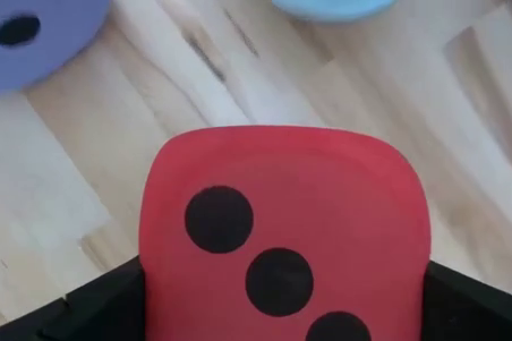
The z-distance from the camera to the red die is 3.6 inches.
